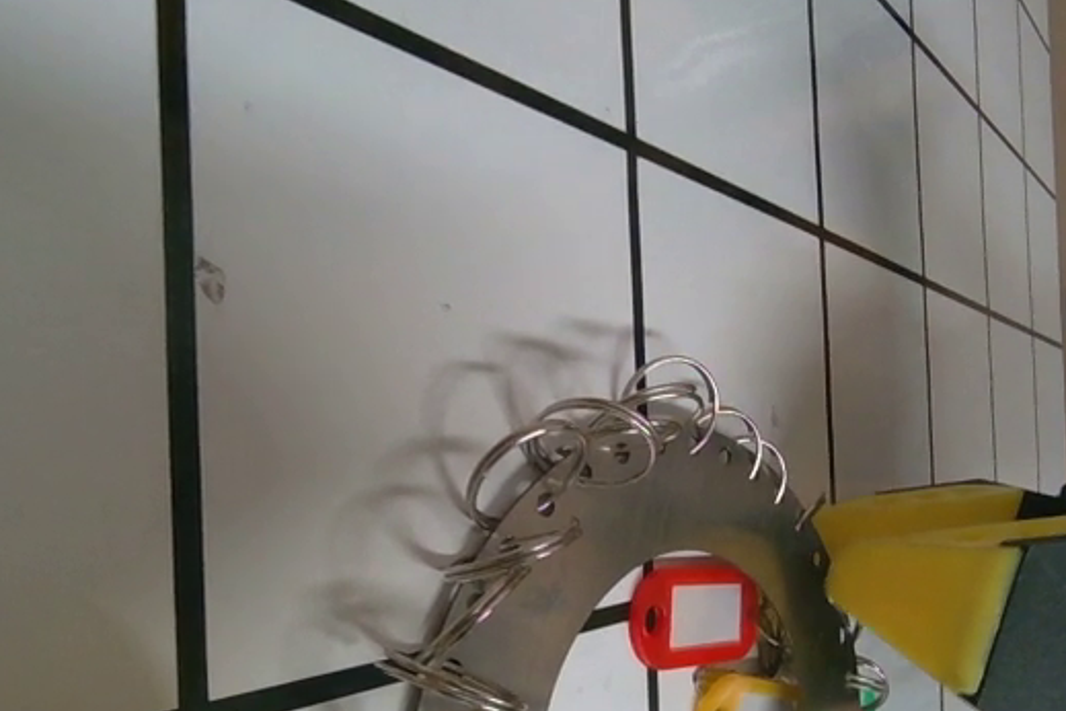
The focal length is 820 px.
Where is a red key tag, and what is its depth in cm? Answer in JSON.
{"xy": [691, 580], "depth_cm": 18.1}
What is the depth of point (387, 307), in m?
0.126
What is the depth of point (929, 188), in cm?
33.5
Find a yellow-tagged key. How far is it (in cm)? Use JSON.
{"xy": [721, 699], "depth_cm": 18.9}
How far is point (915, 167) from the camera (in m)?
0.322
